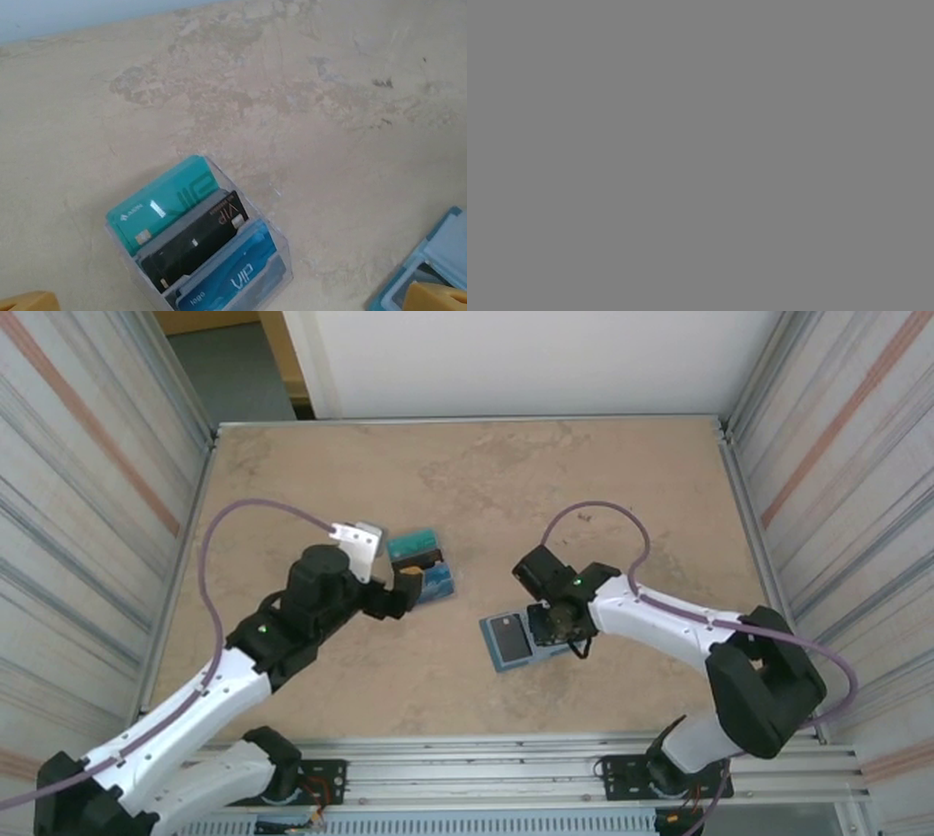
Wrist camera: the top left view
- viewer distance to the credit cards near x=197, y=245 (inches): 10.4
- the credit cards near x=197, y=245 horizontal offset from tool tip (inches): left: 0.9
